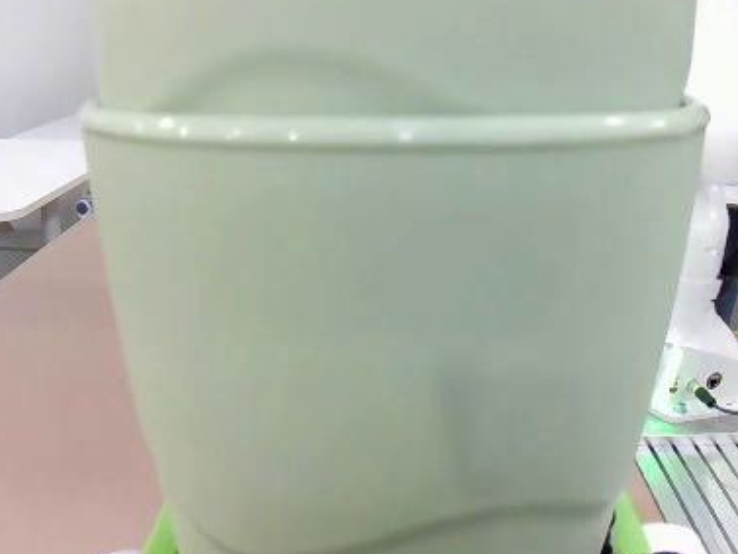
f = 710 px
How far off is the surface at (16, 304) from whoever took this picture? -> 66.5 centimeters
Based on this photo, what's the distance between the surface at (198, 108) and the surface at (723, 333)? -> 88.6 centimeters
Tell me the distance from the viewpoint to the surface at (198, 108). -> 6.3 centimeters
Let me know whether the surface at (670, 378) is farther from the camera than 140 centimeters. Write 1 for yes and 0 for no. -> 0
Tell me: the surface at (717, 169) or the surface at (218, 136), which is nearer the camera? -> The surface at (218, 136)
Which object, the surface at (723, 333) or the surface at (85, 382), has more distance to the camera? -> The surface at (723, 333)
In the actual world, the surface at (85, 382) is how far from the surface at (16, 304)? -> 19.3 centimeters
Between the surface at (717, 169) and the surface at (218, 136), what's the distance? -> 72.2 centimeters
